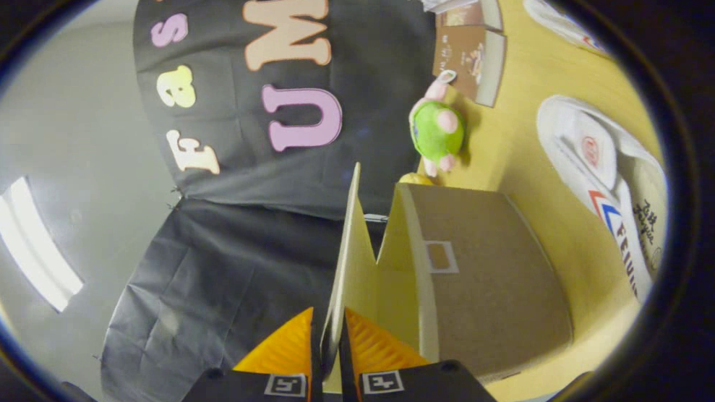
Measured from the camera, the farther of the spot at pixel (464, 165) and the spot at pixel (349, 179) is the spot at pixel (349, 179).
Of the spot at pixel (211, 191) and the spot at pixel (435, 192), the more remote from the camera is the spot at pixel (211, 191).
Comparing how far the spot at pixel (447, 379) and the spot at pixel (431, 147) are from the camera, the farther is the spot at pixel (431, 147).
